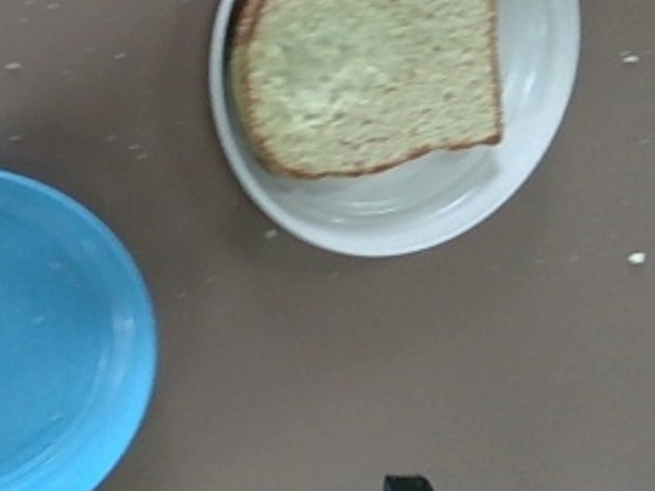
<question>Please verify whether the lens is less than 100 centimeters from point (165, 127).</question>
<answer>yes</answer>
<question>What distance is point (305, 263) from the camera at?</question>
<answer>Somewhere near 46.2 centimeters.</answer>
<question>Can you see whether point (112, 307) or point (474, 478) is farther from the camera?</question>
<answer>Point (474, 478), I'd say.</answer>
<question>For this image, determine the depth of point (294, 198).</question>
<answer>43.1 centimeters from the camera.</answer>
<question>depth of point (402, 416)</question>
<answer>Roughly 52.3 centimeters from the viewpoint.</answer>
<question>How far does point (616, 9) lie from the point of view of this shot?</question>
<answer>Close to 49.1 centimeters.</answer>
<question>Quick check: how far is point (294, 198) from point (305, 263)?</question>
<answer>My estimate is 4.5 centimeters.</answer>
